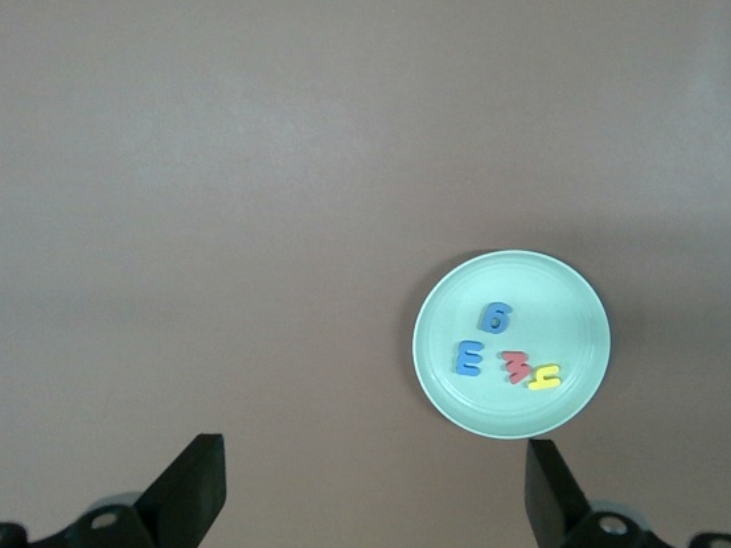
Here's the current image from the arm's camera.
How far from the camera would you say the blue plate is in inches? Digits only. 21.3
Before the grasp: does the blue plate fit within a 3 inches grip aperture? No.
